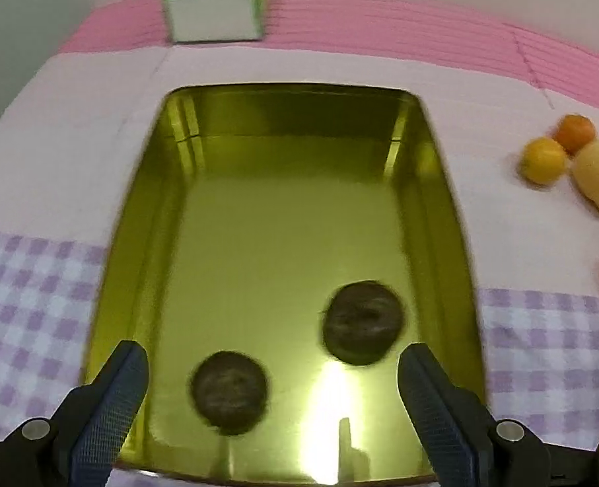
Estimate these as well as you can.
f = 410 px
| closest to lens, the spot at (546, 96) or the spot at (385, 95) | the spot at (385, 95) |
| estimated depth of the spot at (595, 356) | 20 cm |
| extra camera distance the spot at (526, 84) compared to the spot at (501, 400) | 16 cm |
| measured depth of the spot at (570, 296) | 22 cm |
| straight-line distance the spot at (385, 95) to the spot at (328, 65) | 12 cm |
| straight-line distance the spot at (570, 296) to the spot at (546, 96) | 23 cm |
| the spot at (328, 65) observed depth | 35 cm |
